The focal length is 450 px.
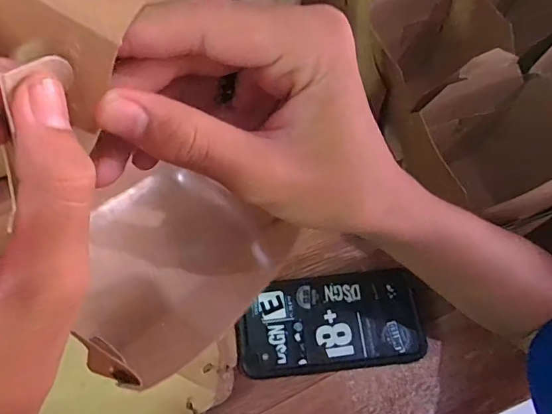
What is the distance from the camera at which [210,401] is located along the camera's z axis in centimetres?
33.6

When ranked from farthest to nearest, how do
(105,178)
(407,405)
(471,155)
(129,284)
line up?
(471,155) → (407,405) → (129,284) → (105,178)

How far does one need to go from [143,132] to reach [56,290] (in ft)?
0.165

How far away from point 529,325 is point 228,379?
217 millimetres

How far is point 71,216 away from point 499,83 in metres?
0.304

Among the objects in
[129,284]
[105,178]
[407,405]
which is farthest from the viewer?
[407,405]

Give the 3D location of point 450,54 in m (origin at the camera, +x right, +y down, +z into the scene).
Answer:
(0.158, -0.139, 0.410)

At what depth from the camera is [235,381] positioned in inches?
14.01

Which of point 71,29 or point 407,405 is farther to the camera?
point 407,405

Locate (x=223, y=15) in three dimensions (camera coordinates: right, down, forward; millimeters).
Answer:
(-15, -54, 126)

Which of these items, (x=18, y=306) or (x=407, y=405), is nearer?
(x=18, y=306)

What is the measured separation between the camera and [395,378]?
355 mm

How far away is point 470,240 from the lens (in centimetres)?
22.3

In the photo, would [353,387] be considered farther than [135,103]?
Yes

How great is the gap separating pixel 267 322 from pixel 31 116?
0.284 metres

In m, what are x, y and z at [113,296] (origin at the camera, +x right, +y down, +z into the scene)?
(-0.087, 0.048, 0.240)

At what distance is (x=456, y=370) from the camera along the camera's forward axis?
35.9 centimetres

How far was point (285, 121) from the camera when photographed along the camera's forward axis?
0.153m

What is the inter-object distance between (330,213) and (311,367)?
22.3cm

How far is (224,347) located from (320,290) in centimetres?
9.0

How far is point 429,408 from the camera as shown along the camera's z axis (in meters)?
0.347

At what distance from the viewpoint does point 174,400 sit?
1.104 ft

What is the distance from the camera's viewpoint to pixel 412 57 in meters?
0.436
